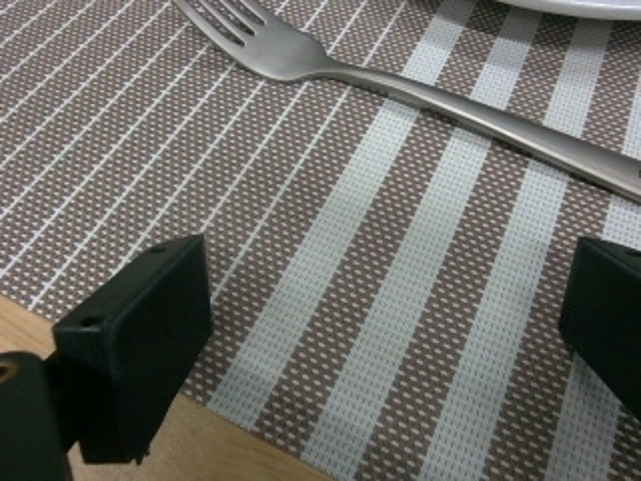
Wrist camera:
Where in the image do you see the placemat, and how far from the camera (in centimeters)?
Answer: (x=339, y=201), 11.5 centimetres
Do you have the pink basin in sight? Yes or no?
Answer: No.
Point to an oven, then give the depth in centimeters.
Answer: This image doesn't seem to have an oven in it.
